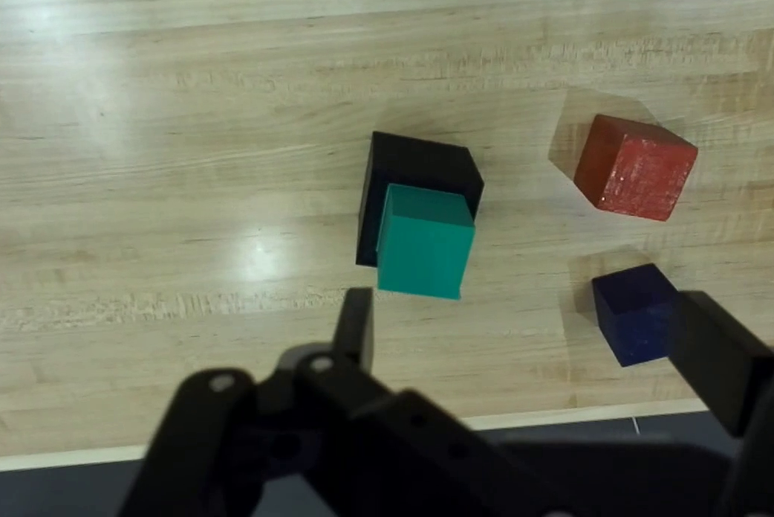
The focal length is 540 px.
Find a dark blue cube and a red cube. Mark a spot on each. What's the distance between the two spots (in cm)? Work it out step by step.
Dark blue cube: at (631, 318), depth ≈ 39.4 cm
Red cube: at (648, 176), depth ≈ 33.6 cm
Offset in the image plane ≈ 9.6 cm
Depth offset = 39.4 - 33.6 = 5.8 cm
Total distance = √(offset in the image plane² + depth offset²) = √(9.6² + 5.8²) = 11.2 cm
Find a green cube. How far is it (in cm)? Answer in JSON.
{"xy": [423, 252], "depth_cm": 27.7}
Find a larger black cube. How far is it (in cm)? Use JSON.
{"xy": [423, 155], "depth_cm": 34.1}
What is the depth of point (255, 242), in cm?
40.0
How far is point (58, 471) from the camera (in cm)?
50.5
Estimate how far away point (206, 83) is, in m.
0.346
